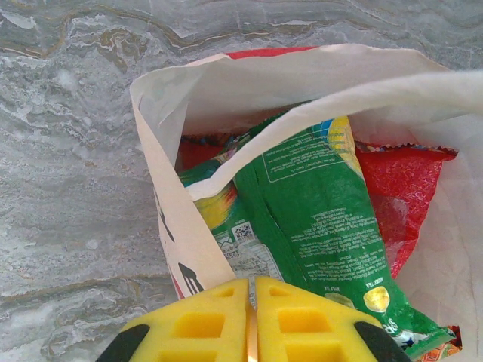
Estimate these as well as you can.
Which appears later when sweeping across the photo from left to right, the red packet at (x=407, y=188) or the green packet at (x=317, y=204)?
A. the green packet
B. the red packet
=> B.
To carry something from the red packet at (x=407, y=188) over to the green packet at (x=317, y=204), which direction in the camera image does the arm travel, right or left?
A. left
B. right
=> A.
